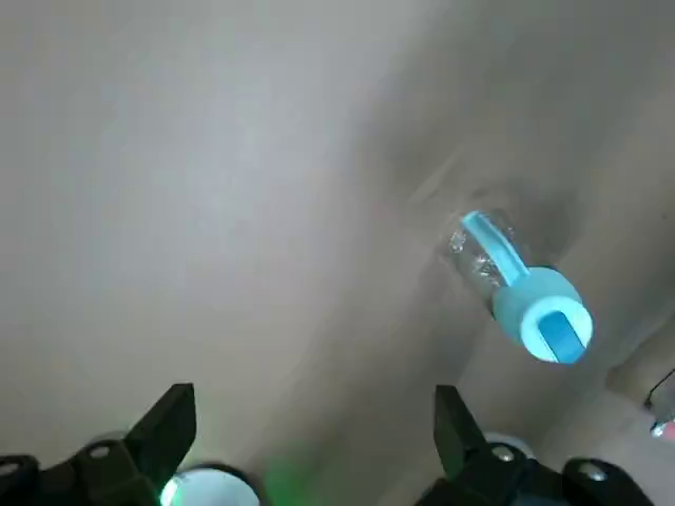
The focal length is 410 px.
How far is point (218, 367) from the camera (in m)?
0.576
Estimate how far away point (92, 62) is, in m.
0.441
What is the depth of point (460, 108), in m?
0.445
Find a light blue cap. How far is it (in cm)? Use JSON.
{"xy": [538, 306], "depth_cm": 31.4}
